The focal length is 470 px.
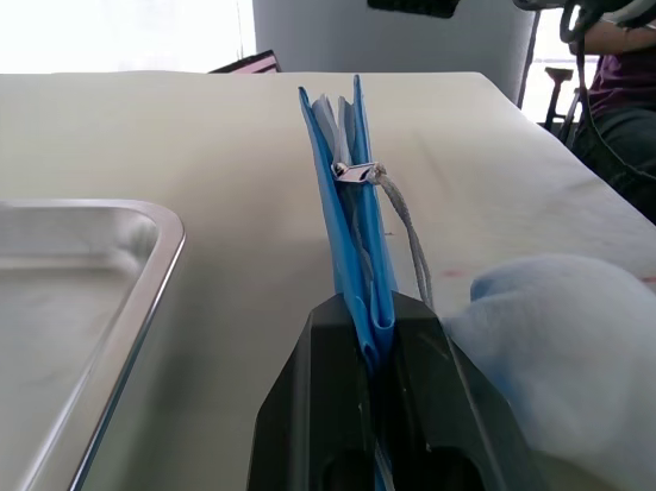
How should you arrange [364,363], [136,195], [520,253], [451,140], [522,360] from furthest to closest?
1. [451,140]
2. [136,195]
3. [520,253]
4. [522,360]
5. [364,363]

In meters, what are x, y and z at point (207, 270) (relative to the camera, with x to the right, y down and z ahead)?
(-0.058, 0.012, 0.225)

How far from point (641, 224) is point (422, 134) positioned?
7.37 inches

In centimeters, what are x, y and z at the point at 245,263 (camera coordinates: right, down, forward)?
(-4.0, 0.9, 22.9)

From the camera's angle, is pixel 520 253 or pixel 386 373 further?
pixel 520 253

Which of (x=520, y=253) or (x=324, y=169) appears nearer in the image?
(x=324, y=169)

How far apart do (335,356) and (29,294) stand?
0.687 ft

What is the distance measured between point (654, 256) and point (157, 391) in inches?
9.47

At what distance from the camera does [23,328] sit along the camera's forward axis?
198mm

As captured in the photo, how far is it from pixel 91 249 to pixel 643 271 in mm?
272

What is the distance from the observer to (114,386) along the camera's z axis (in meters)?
0.14

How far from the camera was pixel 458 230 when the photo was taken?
259 mm

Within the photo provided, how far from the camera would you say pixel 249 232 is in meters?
0.26

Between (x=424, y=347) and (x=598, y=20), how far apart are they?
8.81 inches

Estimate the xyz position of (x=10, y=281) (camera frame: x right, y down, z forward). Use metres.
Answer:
(-0.159, 0.018, 0.229)

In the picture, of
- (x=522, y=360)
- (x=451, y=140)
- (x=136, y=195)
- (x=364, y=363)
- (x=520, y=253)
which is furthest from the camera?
(x=451, y=140)

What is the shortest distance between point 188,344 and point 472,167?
0.24 metres

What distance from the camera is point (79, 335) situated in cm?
19.2

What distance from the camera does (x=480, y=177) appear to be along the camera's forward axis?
324 millimetres

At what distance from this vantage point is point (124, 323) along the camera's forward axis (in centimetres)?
15.9

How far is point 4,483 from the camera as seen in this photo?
13.6 centimetres

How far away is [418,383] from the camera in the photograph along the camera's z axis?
0.06 meters

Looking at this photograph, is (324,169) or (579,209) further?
(579,209)
